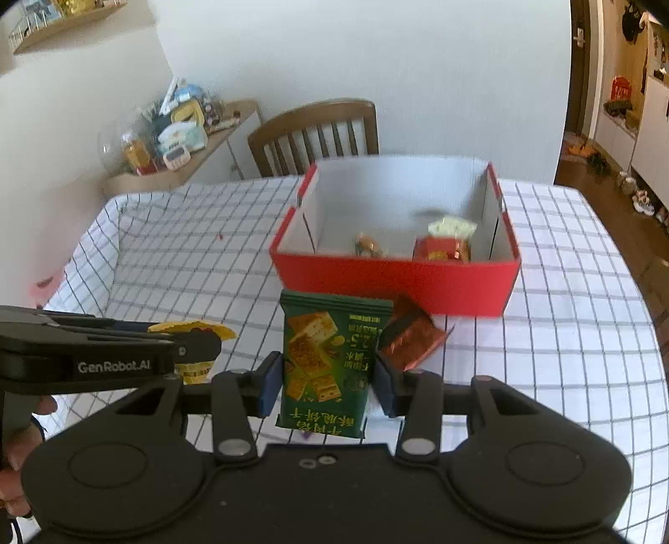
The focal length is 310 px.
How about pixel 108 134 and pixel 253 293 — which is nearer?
pixel 253 293

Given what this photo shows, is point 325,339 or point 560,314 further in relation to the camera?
point 560,314

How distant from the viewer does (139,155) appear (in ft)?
2.36

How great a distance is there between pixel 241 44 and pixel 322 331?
1267 millimetres

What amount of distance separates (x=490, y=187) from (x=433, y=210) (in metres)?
0.11

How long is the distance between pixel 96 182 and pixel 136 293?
0.56 metres

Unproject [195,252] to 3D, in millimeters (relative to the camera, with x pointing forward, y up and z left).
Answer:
(560, 63, 256)

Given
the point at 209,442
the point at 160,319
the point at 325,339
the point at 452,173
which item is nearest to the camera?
the point at 325,339

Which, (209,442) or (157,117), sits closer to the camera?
(209,442)

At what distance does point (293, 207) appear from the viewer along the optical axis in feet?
1.32

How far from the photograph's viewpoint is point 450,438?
274 mm

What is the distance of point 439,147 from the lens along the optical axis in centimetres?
113.5

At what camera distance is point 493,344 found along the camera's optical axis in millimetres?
332

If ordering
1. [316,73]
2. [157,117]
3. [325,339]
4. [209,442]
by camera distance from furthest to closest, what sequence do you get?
[316,73] > [157,117] > [209,442] > [325,339]

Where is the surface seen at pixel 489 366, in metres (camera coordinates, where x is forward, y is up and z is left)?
(0.316, -0.093, -0.185)

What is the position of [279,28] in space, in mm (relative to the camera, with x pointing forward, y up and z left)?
(845, 938, 179)

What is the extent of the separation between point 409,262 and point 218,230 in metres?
0.43

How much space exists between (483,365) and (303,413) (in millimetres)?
267

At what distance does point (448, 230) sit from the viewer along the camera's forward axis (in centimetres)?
38.4

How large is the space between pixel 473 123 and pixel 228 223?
39.80 inches

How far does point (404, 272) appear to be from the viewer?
317 mm

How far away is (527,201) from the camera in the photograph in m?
0.48

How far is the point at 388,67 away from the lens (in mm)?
916
